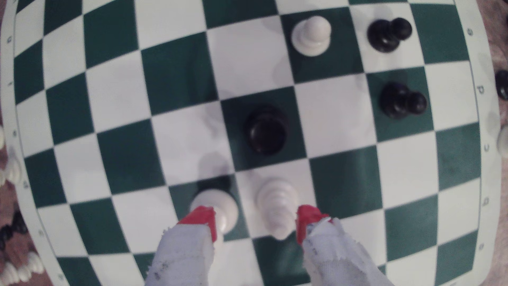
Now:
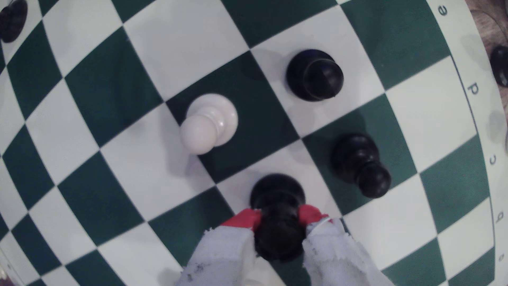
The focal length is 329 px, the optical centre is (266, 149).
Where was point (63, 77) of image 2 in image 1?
out of view
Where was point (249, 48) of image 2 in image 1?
[348, 5]
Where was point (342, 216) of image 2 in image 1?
[377, 143]
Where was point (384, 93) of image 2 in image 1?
[423, 66]
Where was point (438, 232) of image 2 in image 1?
[439, 189]
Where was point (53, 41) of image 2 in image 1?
out of view
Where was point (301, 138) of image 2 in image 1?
[365, 73]
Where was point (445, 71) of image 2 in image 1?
[463, 68]
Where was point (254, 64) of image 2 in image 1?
[349, 15]
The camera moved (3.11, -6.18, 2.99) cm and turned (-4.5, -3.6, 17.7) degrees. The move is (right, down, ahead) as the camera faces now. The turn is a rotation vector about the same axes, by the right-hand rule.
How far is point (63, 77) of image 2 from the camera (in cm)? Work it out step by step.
Match in image 1: out of view, so can't triangulate
Depth ≈ 11.3 cm
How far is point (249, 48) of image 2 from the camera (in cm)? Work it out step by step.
Match in image 1: (348, 5)
Lens distortion: too large to triangulate
Depth ≈ 11.1 cm
